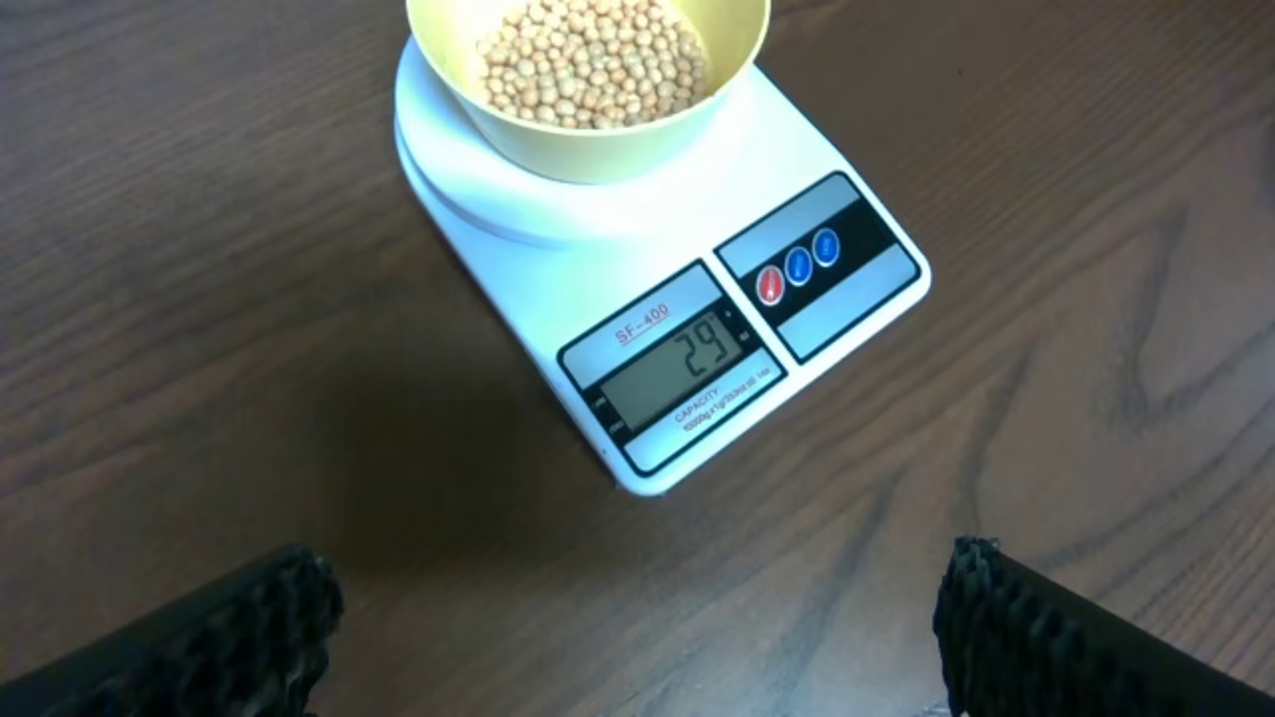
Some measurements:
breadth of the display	2.0 centimeters.
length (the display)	5.1 centimeters.
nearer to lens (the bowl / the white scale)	The bowl.
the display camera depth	23.9 centimeters.
